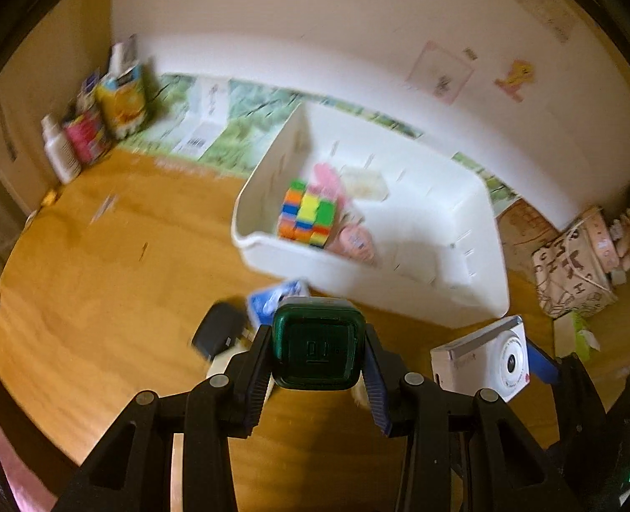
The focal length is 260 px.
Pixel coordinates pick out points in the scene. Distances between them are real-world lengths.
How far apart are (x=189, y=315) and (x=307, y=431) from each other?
168 millimetres

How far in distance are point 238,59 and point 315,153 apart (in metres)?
0.199

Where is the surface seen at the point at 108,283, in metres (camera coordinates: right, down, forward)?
(-0.241, 0.029, 0.227)

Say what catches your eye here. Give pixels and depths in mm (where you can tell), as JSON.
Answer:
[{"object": "black block", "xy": [217, 333], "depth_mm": 215}, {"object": "wooden table", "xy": [105, 278], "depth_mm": 228}, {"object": "dark green square bottle", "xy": [317, 346], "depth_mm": 94}, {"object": "colourful puzzle cube", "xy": [307, 214], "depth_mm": 259}, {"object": "white bin", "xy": [472, 220], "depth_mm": 340}, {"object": "blue packet", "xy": [272, 303]}]

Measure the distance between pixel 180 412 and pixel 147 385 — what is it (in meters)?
0.198

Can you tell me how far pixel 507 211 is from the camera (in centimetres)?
37.7

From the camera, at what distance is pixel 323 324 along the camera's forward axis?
0.308ft

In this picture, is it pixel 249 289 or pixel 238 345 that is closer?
pixel 238 345

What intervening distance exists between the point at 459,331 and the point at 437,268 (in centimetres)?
9.5

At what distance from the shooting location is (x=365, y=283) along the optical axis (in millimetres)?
233

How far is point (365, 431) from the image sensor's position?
0.217 m

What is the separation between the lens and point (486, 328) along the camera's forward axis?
125 millimetres

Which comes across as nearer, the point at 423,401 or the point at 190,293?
the point at 423,401

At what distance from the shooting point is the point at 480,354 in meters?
0.114

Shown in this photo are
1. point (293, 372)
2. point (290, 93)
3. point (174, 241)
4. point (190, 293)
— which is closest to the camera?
point (293, 372)

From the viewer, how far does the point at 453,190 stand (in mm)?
374

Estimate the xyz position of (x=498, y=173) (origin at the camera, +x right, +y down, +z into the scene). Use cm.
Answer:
(29.7, -13.7, 32.2)

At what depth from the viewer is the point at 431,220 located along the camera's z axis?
0.379 m
